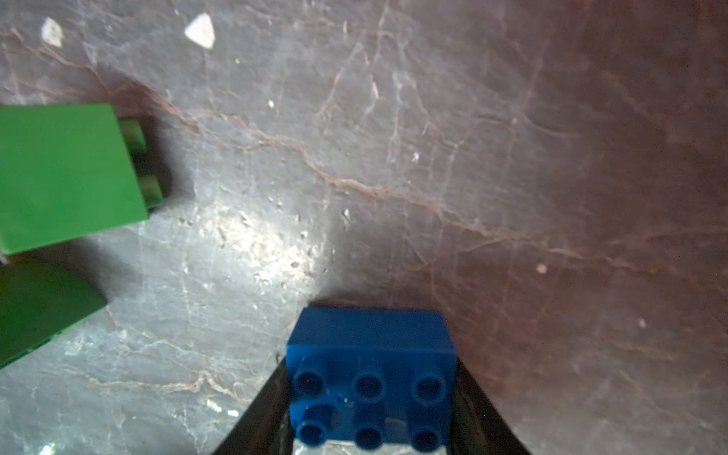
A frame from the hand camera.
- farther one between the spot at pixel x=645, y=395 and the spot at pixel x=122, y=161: spot at pixel x=645, y=395
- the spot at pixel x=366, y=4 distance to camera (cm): 7.4
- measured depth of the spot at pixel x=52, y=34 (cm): 8.2
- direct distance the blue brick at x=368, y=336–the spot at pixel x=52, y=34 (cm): 13.1
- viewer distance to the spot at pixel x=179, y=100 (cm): 8.4
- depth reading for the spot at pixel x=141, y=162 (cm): 9.0
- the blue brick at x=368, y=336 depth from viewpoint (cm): 8.3
